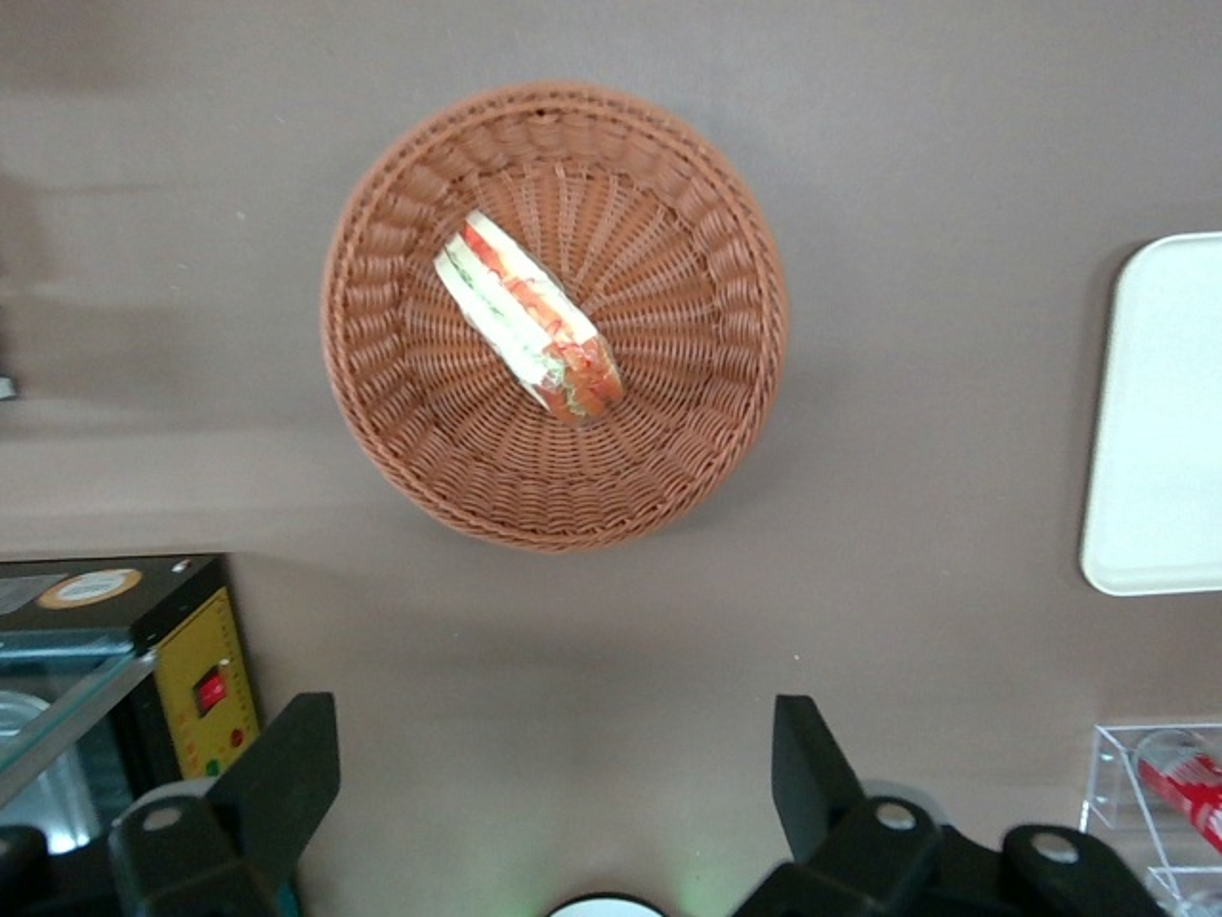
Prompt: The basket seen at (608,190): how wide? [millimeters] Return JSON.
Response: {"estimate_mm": 291}

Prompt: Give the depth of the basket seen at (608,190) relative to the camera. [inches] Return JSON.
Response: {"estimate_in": 19.0}

